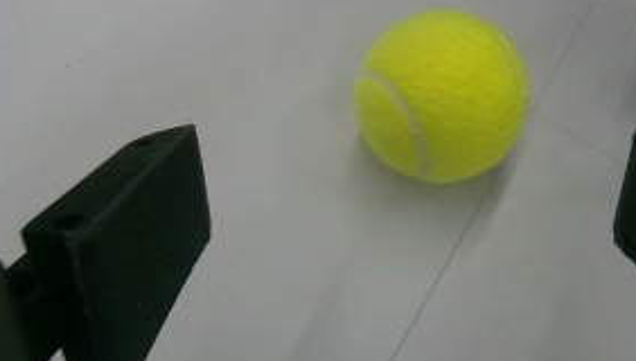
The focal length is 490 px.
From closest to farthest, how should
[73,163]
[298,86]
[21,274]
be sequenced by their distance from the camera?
[21,274]
[73,163]
[298,86]

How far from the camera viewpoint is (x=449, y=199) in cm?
20.7

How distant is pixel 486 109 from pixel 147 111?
0.471 feet

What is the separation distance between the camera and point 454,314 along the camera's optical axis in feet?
0.602

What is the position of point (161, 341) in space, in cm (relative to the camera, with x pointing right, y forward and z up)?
(-5.4, 17.8, -5.7)

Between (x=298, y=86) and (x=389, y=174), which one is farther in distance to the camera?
(x=298, y=86)

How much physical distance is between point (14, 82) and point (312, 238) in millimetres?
145

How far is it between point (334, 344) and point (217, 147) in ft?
0.314

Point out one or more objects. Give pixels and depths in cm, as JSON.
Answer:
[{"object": "ball", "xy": [443, 95], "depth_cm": 16.0}]

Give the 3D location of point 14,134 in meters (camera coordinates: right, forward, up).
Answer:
(-0.122, 0.216, 0.019)

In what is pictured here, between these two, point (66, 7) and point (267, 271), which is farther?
point (66, 7)

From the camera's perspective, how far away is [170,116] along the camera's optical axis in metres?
0.222

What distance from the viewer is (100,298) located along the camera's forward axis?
71mm

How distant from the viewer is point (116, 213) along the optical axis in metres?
0.074

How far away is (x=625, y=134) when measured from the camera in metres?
0.226

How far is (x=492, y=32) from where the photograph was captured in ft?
0.562

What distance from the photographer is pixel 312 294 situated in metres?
0.187
